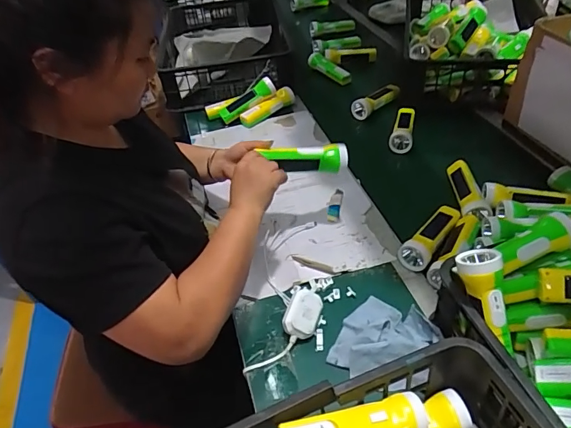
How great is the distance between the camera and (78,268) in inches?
20.30

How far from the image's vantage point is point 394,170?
1.06m

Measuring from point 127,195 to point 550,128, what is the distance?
900 mm

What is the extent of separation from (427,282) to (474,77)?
66.4 cm

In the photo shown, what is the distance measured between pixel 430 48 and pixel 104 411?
3.799ft

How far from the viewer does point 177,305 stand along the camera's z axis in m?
0.55

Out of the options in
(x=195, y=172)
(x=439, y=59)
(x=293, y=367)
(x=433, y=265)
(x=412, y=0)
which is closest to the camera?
(x=293, y=367)

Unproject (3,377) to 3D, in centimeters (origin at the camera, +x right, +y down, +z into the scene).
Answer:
(-107.3, 62.3, 165.6)

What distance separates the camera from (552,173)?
89.8cm

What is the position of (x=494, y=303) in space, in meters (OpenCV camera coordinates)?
(0.260, 0.111, 0.541)

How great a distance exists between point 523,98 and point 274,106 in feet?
2.09

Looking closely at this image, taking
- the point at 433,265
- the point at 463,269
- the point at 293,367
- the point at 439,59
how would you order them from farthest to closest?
1. the point at 439,59
2. the point at 433,265
3. the point at 293,367
4. the point at 463,269

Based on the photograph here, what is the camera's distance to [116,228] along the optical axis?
1.832 feet

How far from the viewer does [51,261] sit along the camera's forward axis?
0.51 m

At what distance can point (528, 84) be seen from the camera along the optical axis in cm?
98.1

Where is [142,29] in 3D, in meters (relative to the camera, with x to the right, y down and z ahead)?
(-0.186, -0.242, 0.569)

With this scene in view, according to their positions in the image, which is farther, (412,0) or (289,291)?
(412,0)

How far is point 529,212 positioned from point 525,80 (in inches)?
14.31

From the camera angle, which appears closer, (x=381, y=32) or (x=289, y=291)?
(x=289, y=291)

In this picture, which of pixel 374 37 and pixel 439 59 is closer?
pixel 439 59

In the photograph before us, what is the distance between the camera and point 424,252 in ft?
2.58

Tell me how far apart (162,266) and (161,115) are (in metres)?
0.91

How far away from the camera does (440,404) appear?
21.98 inches
